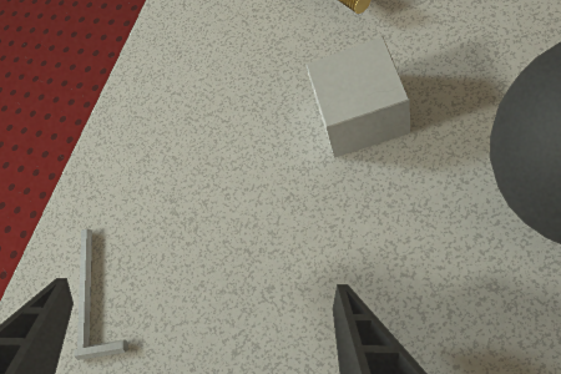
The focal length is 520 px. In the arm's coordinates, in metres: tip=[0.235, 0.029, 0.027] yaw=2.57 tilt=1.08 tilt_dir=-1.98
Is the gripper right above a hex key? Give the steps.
Hex key: pixel (85, 308)
Spot straight below the gripper: (237, 317)
Offset right in the picture ≈ -0.055 m
Offset up in the picture ≈ 0.005 m
Picture right, in the arm's axes = (cos(yaw), sin(yaw)) = (cos(2.57), sin(2.57)) = (-0.841, 0.541)
Picture up, in the arm's axes = (-sin(yaw), cos(yaw)) = (-0.541, -0.841)
Move = offset right × picture right + offset up × picture up = -0.055 × (-0.841, 0.541) + 0.005 × (-0.541, -0.841) = (0.044, -0.034) m
New position = tip + move = (0.235, 0.029) + (0.044, -0.034) = (0.279, -0.005) m
Distance to move = √(0.044² + (-0.034)²) = 0.056 m
Lined up (within 0.02 m)? 0.056 ≥ 0.02, so no
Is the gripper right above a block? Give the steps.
Block: pixel (360, 97)
Spot straight below the gripper: (237, 317)
Offset right in the picture ≈ 0.046 m
Offset up in the picture ≈ 0.063 m
Picture right, in the arm's axes = (cos(yaw), sin(yaw)) = (cos(2.57), sin(2.57)) = (-0.841, 0.541)
Picture up, in the arm's axes = (-sin(yaw), cos(yaw)) = (-0.541, -0.841)
Move = offset right × picture right + offset up × picture up = 0.046 × (-0.841, 0.541) + 0.063 × (-0.541, -0.841) = (-0.073, -0.028) m
New position = tip + move = (0.235, 0.029) + (-0.073, -0.028) = (0.162, 0.001) m
Distance to move = √((-0.073)² + (-0.028)²) = 0.078 m
Lined up (within 0.02 m)? 0.078 ≥ 0.02, so no
